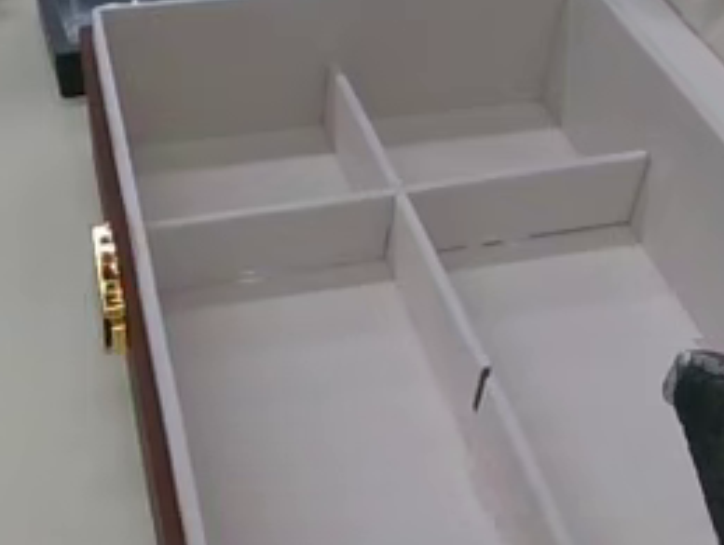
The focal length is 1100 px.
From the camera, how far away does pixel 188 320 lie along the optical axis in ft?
1.031

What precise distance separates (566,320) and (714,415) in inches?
9.03

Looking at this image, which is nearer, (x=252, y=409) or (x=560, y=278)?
(x=252, y=409)

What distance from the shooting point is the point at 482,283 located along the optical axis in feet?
1.097

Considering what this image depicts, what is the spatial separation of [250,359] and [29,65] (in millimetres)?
181

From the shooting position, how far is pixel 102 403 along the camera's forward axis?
0.295 m

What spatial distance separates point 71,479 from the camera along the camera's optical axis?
27.7 cm

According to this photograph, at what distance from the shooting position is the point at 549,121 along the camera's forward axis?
39.3 centimetres

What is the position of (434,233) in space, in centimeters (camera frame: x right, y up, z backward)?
(2.1, 1.1, -33.6)

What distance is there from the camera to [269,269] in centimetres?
32.6

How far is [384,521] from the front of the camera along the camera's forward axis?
0.271m

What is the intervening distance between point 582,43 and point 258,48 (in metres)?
0.108

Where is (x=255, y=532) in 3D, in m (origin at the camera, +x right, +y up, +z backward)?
(-0.027, -0.064, -0.265)

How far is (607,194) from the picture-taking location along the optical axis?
34.7 cm

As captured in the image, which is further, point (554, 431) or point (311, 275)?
point (311, 275)

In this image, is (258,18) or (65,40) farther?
(65,40)

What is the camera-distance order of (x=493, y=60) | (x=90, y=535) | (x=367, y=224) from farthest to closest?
1. (x=493, y=60)
2. (x=367, y=224)
3. (x=90, y=535)

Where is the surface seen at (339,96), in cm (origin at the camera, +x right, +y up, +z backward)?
(-0.8, 5.7, -36.4)

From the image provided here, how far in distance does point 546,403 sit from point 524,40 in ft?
0.469

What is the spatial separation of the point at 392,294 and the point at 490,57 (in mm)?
106

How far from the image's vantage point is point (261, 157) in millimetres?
372

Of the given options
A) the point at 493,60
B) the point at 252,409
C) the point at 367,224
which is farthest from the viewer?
the point at 493,60
